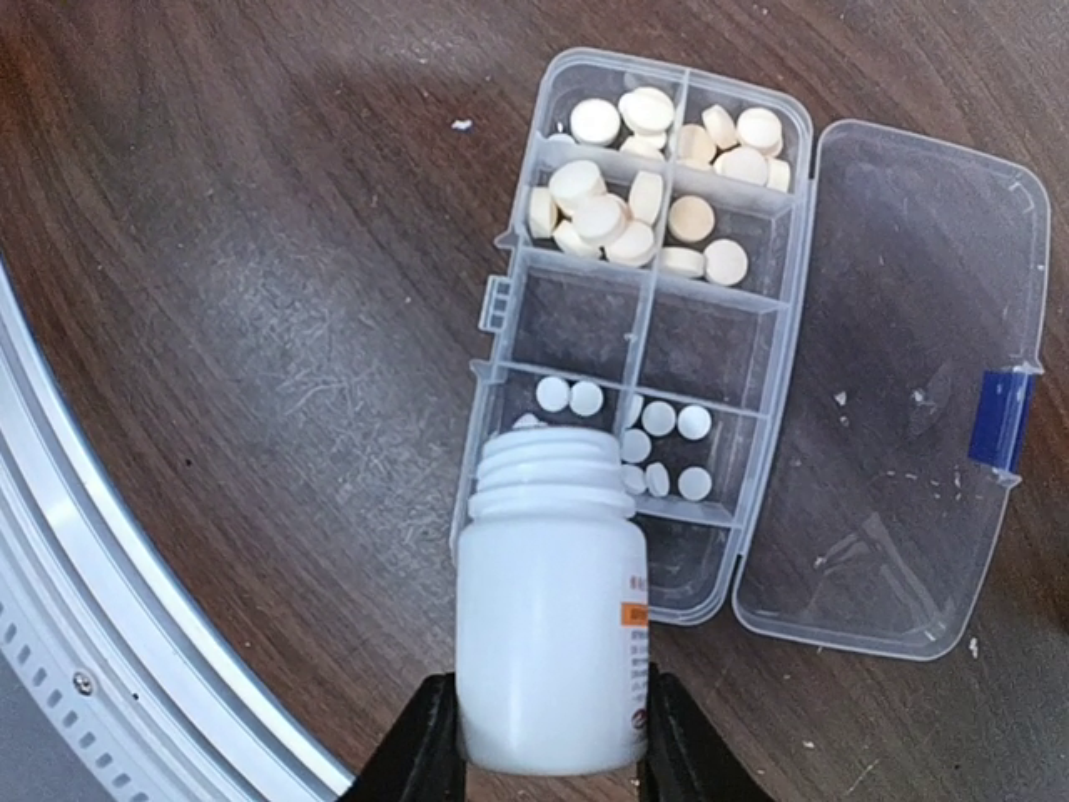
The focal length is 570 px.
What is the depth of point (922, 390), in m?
0.13
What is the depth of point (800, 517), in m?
0.14
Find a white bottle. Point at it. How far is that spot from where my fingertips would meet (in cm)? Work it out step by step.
Where the fingertips would meet: pixel (551, 700), depth ~ 9.2 cm
White bottle: pixel (552, 552), depth ~ 8.1 cm
Ahead = object depth - fingertip depth = 8.1 - 9.2 = -1.1 cm
Right of the fingertips ~ 0.0 cm
Down from the fingertips ~ -3.2 cm
Total distance = sqrt(ahead**2 + right**2 + down**2) = sqrt((-1.1)**2 + 0.0**2 + (-3.2)**2) = 3.4 cm
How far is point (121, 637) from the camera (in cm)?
14.8
